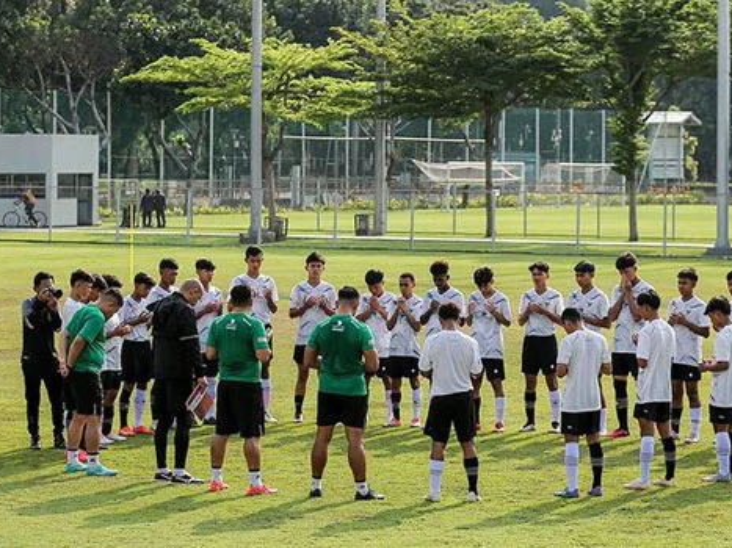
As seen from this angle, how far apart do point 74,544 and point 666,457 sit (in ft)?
19.3

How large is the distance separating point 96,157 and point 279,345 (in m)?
48.1

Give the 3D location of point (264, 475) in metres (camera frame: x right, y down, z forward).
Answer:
(-1.00, 1.98, 18.11)

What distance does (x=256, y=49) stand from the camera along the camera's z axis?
191 ft

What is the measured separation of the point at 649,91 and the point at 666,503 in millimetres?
51147

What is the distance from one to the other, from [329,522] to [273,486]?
72.6 inches

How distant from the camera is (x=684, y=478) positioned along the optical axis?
18063mm

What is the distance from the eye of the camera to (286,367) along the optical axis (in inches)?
1081

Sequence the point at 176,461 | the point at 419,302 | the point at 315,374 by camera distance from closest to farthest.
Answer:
the point at 176,461
the point at 419,302
the point at 315,374

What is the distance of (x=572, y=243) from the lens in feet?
201

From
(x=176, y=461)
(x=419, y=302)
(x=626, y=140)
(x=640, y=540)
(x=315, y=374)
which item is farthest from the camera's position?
(x=626, y=140)

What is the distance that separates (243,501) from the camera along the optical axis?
1668cm

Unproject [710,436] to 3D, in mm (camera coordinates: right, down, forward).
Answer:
(3945, 1857, 20894)

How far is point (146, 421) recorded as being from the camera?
21.8 meters

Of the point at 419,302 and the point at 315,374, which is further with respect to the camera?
the point at 315,374

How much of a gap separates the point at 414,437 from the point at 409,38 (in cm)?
4786

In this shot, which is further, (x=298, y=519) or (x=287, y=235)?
(x=287, y=235)

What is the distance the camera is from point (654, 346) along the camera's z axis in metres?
17.3

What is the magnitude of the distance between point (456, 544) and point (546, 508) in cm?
186

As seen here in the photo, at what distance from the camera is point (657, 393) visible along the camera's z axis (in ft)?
56.5

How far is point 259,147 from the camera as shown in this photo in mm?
59334

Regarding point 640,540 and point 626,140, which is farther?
point 626,140

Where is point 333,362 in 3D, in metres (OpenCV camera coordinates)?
(-0.29, 0.79, 16.51)
